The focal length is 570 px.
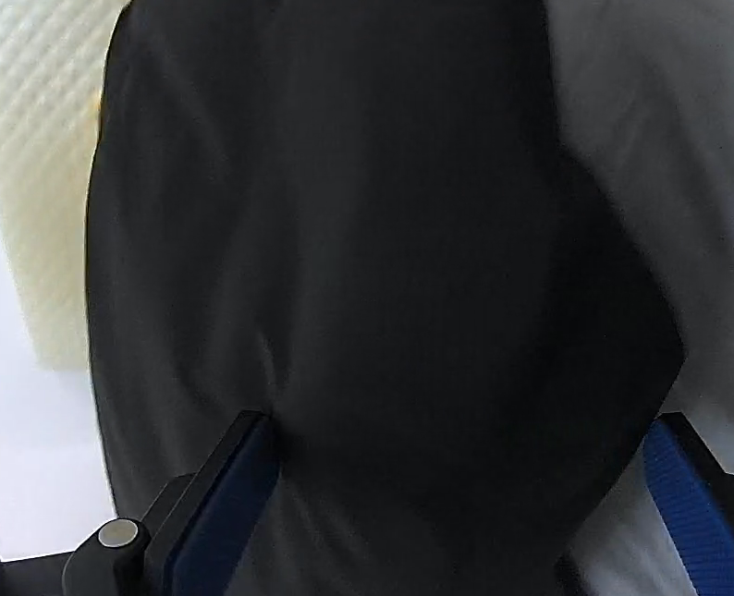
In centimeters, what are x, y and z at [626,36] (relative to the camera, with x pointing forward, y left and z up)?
(11.9, -6.3, 6.5)

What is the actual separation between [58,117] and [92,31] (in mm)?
200

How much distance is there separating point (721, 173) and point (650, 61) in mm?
33

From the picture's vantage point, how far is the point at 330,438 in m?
0.114

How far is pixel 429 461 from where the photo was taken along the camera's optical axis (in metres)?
0.110

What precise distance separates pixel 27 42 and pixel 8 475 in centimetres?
142.7

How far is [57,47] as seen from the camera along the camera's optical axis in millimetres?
947

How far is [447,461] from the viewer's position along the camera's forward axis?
0.360ft

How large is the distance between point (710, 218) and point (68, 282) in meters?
1.434

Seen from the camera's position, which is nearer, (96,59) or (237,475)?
(237,475)

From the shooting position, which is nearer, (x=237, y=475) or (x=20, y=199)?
(x=237, y=475)

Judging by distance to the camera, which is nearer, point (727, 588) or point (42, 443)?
point (727, 588)

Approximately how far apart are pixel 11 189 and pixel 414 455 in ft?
4.333

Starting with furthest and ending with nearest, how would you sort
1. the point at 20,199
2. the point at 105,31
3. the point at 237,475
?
1. the point at 20,199
2. the point at 105,31
3. the point at 237,475

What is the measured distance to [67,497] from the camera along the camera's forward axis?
1.626m

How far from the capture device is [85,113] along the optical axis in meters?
1.050

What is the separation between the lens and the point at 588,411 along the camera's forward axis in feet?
0.358

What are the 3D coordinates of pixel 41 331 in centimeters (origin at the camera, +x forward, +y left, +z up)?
(135.3, 88.6, -10.0)

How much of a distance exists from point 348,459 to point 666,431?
6.5 centimetres

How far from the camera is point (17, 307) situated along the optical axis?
137.1 cm

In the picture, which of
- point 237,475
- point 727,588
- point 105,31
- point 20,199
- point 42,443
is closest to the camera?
point 727,588

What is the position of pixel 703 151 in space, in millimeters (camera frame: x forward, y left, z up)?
(108, -75, 33)

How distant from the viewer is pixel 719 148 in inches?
4.09
